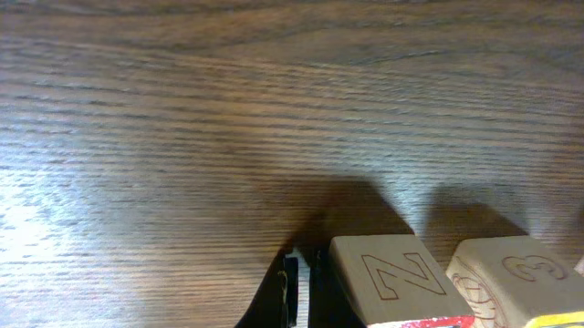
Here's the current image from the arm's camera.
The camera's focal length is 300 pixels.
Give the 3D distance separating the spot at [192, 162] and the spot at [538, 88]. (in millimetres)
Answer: 95
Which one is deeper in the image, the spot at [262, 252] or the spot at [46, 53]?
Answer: spot at [262, 252]
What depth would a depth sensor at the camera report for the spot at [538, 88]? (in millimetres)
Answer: 80
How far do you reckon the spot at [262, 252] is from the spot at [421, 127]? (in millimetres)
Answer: 60
